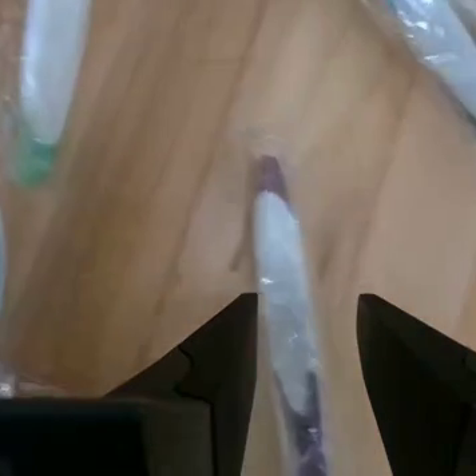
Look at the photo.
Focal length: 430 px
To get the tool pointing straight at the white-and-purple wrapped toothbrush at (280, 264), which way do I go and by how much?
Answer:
left 0.7 cm, up 0.6 cm
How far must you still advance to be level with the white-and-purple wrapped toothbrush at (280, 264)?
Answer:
1.7 cm
